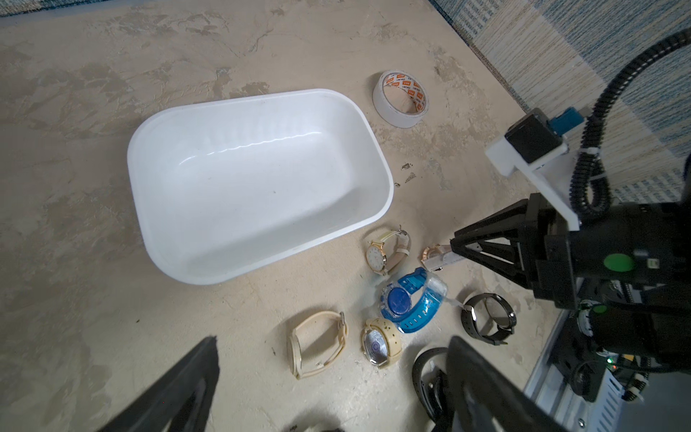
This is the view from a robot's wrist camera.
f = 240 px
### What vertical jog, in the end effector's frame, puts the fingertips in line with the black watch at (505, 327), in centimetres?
17.7 cm down

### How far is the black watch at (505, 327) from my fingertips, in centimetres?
~31.8 cm

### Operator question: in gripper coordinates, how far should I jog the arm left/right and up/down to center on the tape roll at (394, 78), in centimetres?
10.2 cm right, 8.8 cm up

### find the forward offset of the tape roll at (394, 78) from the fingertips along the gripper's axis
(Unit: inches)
~15.3 in

